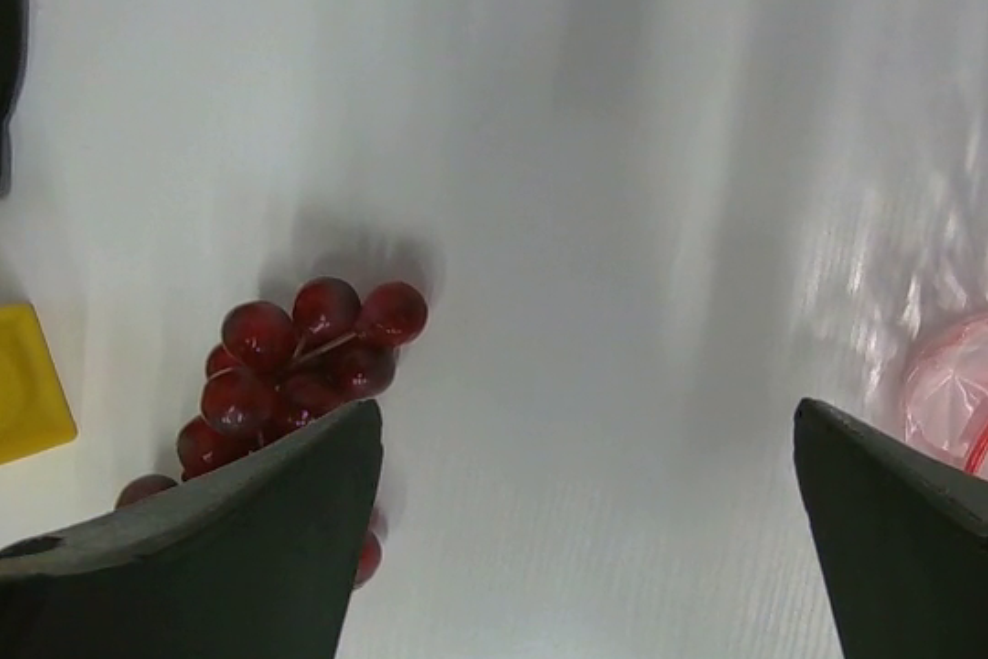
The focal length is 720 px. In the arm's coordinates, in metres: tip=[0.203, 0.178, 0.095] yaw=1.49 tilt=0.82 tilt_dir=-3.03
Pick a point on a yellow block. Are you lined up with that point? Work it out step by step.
Yellow block: pixel (24, 378)
Where the gripper would land, going straight down: (639, 369)
Error right in the picture ≈ -0.221 m
Error up in the picture ≈ -0.006 m
Picture right, in the arm's axes = (cos(yaw), sin(yaw)) = (cos(1.49), sin(1.49)) = (0.081, 0.997)
Picture up, in the arm's axes = (-sin(yaw), cos(yaw)) = (-0.997, 0.081)
Move = error right × picture right + error up × picture up = -0.221 × (0.081, 0.997) + (-0.006) × (-0.997, 0.081) = (-0.012, -0.221) m
Target = tip + move = (0.203, 0.178) + (-0.012, -0.221) = (0.191, -0.043) m
Length of the move = √((-0.012)² + (-0.221)²) = 0.221 m
Lined up (within 0.02 m)? 0.221 ≥ 0.02, so no
